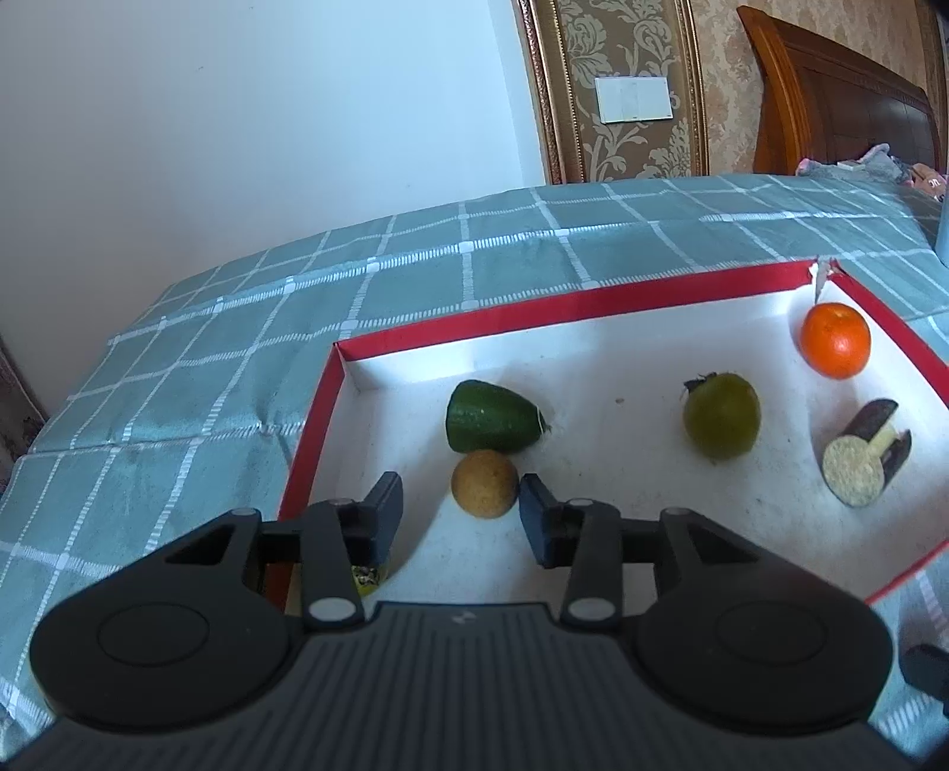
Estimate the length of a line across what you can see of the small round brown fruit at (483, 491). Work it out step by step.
True span ~ 2.6 cm
Edges: (480, 518), (488, 450)
Apparent span = sqrt((488 - 480)**2 + (518 - 450)**2) = 68 px
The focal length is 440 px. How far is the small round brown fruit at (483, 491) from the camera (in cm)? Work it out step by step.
Depth = focal length * true span / apparent span = 440 * 2.6 / 68 = 16.8 cm
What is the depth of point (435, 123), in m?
0.69
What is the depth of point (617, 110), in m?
0.67
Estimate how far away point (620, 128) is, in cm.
69.5
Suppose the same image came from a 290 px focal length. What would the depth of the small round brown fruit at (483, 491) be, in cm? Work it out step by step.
Depth = focal length * true span / apparent span = 290 * 2.6 / 68 = 11.1 cm
